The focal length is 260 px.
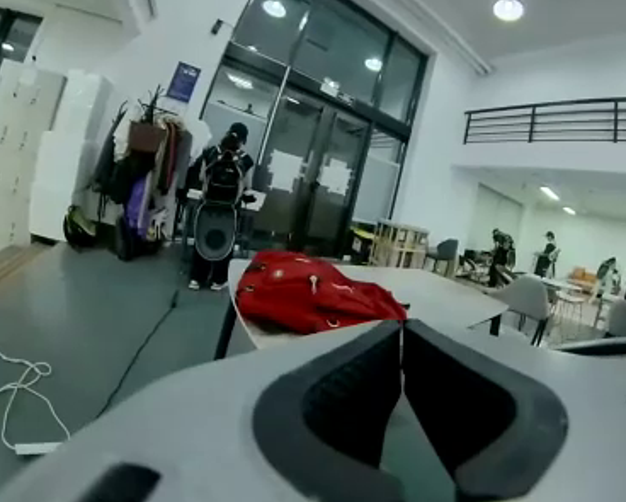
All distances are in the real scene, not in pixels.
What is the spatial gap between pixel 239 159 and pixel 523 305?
242.3 cm

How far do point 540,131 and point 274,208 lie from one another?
182.17 inches

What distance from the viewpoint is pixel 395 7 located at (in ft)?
9.986

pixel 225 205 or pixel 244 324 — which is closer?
pixel 244 324

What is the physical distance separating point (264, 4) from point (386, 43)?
2297 millimetres

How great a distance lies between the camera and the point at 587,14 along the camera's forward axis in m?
1.398

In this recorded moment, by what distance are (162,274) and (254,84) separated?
262.0 centimetres

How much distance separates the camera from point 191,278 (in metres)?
2.377

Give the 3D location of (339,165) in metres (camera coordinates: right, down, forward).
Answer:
(0.383, -1.360, 4.016)

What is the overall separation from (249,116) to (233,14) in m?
1.363

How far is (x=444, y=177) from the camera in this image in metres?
4.523

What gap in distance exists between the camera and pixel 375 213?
458.8cm

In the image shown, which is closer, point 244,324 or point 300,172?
point 244,324

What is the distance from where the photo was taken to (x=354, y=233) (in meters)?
4.386

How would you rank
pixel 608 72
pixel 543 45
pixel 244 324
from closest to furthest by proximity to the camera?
pixel 244 324, pixel 608 72, pixel 543 45

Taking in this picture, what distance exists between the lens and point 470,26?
121.88 inches

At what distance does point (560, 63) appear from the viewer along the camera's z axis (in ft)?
7.828

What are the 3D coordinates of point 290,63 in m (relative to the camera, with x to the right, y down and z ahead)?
(-0.493, -2.636, 3.217)

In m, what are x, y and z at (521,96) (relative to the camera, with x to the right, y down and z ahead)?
(3.784, -2.866, 3.170)

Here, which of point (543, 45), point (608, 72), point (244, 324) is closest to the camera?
point (244, 324)

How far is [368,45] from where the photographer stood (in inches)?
139.76

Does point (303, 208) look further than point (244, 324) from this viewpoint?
Yes

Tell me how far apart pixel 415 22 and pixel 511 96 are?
94.65 inches
